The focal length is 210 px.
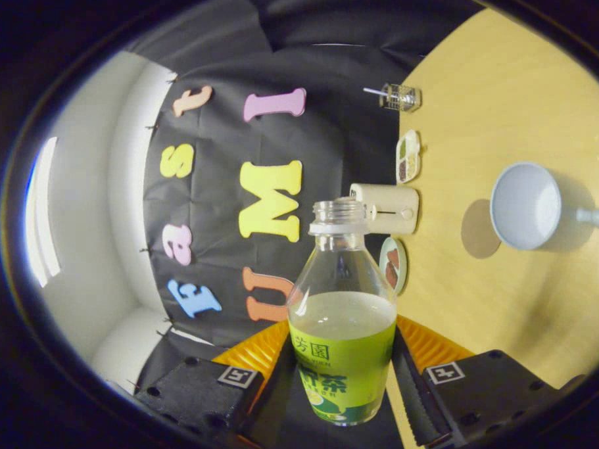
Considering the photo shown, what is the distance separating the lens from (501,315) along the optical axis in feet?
0.523

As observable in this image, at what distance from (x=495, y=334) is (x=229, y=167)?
104.4 cm

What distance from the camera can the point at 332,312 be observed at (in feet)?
0.287

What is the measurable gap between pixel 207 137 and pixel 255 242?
2.088 feet

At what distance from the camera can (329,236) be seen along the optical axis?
103mm

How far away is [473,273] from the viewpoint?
25.7 centimetres

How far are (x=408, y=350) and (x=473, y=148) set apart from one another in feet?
1.301

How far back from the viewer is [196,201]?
97.0 centimetres

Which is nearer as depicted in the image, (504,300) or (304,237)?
(504,300)

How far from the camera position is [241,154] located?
2.841 ft

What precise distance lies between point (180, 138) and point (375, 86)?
1013mm

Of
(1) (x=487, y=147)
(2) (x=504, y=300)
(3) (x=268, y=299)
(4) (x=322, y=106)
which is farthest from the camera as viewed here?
(3) (x=268, y=299)

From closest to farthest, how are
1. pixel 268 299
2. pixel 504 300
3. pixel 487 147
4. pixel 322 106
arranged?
pixel 504 300, pixel 487 147, pixel 322 106, pixel 268 299

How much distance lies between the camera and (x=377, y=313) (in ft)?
0.278

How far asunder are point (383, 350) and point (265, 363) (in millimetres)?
60

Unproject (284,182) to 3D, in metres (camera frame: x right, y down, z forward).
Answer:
(-0.065, -0.192, 0.837)

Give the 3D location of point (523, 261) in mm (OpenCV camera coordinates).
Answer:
(271, 53, 145)

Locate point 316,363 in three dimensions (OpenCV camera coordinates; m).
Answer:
(0.004, 0.080, 0.084)

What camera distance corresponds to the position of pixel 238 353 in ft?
0.280

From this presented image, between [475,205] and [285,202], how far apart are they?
2.238ft

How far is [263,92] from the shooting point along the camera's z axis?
2.552ft

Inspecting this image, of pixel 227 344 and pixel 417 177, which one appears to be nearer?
pixel 417 177

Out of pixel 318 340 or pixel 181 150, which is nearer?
pixel 318 340
